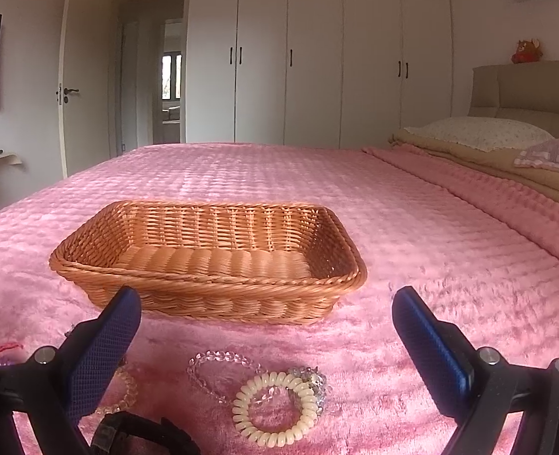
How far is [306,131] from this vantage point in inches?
83.55

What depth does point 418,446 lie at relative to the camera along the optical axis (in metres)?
0.146

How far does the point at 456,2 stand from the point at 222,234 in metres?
2.644

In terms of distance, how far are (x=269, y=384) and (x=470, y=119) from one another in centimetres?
139.6

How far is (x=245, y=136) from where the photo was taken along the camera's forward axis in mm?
2109

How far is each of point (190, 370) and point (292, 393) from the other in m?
0.078

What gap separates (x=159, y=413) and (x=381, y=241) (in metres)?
0.381

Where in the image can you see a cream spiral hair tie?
(275,409)

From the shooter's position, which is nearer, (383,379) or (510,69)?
(383,379)

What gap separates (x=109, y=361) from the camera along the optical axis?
3.08 inches

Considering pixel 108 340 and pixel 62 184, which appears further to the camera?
pixel 62 184

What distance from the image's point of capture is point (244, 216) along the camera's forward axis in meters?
0.395

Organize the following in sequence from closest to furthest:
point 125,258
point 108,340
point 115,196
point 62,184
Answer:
1. point 108,340
2. point 125,258
3. point 115,196
4. point 62,184

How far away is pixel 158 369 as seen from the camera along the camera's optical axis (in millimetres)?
205

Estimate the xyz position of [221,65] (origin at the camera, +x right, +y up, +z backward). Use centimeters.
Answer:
(-39.6, 111.3, -190.2)

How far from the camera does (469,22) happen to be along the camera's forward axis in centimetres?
159.1

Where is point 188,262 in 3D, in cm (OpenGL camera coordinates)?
(-10.7, -4.1, -35.1)

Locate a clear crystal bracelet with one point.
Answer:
(220, 362)

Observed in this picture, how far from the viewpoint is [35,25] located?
4.030 ft
